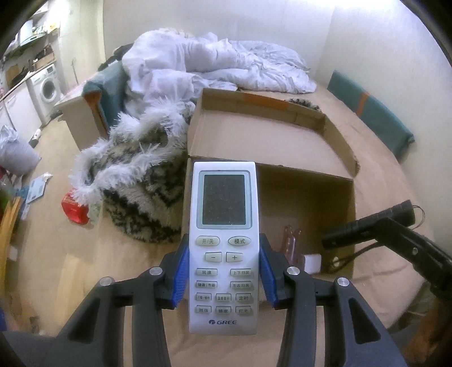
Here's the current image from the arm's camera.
Question: I need the width of the white remote at [223, 278].
Answer: 43 mm

Question: Please estimate how far the white remote at [223, 278] lies from the cardboard box at [308, 167].
Answer: 215 mm

Question: Depth check: which is nearer the camera, the white remote at [223, 278] or the cardboard box at [308, 167]?
Answer: the white remote

